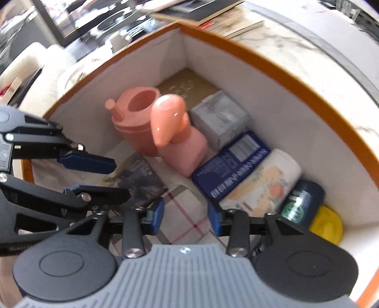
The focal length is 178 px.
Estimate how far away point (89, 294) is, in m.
0.03
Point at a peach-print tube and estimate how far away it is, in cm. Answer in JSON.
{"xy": [265, 182], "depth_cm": 16.3}
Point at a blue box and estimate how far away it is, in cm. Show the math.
Location: (230, 165)
Opposite edges: (218, 152), (243, 179)
Size in the image = sqrt((243 - 218)^2 + (179 - 152)^2) = 37 px
Real size ≈ 4.0 cm
Depth = focal length * real size / size in the image = 178 * 4.0 / 37 = 19.2 cm
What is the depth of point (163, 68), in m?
0.19
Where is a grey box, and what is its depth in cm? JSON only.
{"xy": [220, 121], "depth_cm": 17.4}
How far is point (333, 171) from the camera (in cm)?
11.4
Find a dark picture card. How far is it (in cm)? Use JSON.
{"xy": [137, 178], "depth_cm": 18.6}
